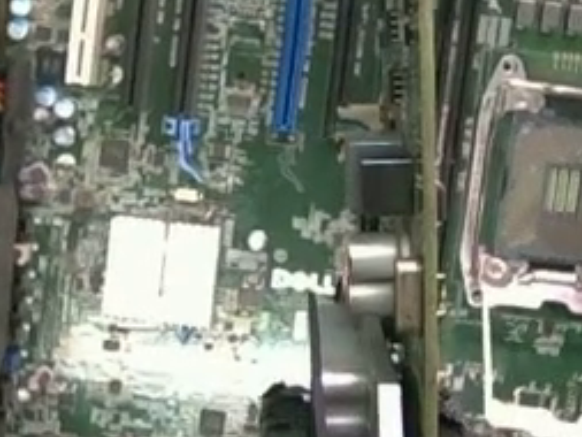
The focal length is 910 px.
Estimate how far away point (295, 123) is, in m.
0.364
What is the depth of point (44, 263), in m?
0.368
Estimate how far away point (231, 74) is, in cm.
36.3
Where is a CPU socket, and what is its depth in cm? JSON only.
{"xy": [564, 159], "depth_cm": 36.5}
